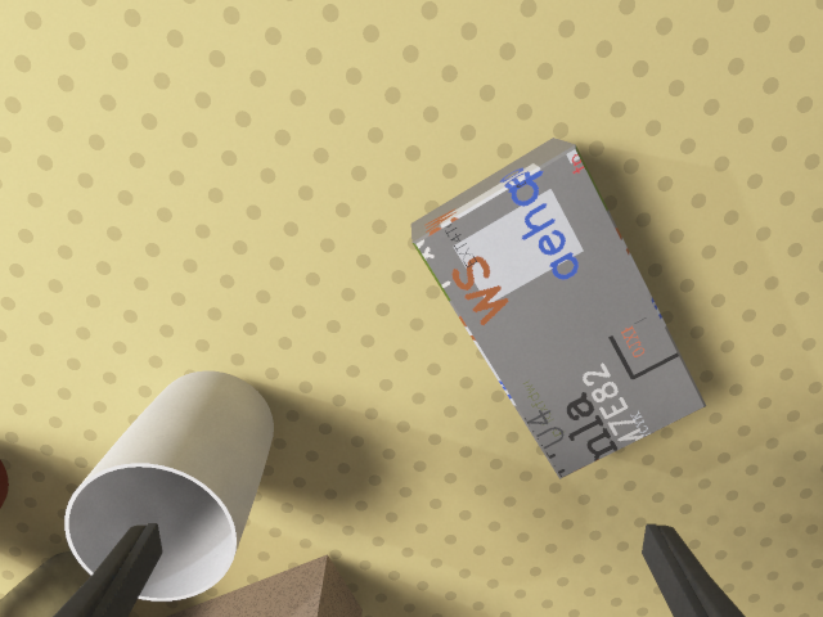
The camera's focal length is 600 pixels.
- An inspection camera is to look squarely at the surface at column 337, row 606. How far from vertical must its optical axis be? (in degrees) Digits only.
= 90
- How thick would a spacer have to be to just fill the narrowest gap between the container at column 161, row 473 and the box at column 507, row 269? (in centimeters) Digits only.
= 7.7
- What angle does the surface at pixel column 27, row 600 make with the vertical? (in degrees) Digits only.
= 7
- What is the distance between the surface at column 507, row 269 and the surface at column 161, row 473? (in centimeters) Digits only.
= 14.0
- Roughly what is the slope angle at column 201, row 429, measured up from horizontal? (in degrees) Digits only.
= 89
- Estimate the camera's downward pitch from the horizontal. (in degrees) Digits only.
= 70
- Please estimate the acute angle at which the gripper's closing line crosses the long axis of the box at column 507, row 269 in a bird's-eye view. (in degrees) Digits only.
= 59
